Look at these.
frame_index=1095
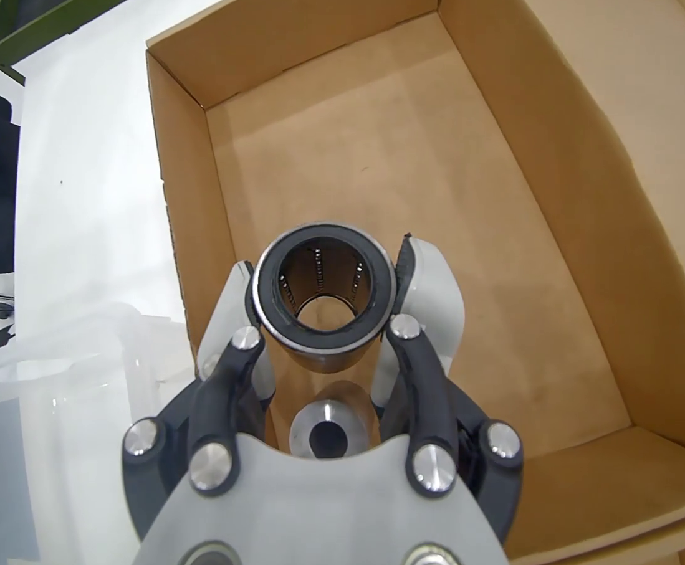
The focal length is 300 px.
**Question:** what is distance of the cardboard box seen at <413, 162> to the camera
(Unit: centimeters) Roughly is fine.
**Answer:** 19

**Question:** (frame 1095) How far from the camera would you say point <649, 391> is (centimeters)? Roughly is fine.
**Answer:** 14

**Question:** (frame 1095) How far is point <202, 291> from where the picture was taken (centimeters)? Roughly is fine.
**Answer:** 16

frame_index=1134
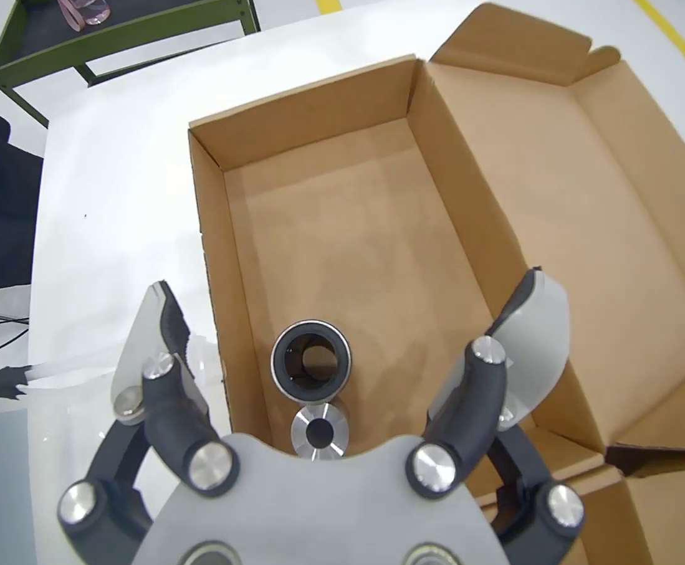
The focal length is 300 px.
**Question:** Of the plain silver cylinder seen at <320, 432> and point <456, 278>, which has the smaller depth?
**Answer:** plain silver cylinder seen at <320, 432>

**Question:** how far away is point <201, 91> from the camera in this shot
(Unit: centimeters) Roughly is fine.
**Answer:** 33

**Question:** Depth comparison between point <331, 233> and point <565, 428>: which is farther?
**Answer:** point <331, 233>

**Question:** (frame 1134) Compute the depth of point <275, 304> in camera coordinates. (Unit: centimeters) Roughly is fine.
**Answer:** 26

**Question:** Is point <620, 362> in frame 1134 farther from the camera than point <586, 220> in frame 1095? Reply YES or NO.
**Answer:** YES

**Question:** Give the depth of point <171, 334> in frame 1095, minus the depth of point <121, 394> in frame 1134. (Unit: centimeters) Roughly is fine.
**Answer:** 13

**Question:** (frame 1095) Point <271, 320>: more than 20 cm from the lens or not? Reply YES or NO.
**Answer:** NO

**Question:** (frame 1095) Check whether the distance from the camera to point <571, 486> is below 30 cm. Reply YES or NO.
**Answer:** YES

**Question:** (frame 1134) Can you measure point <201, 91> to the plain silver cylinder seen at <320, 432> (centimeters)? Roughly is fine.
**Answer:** 38

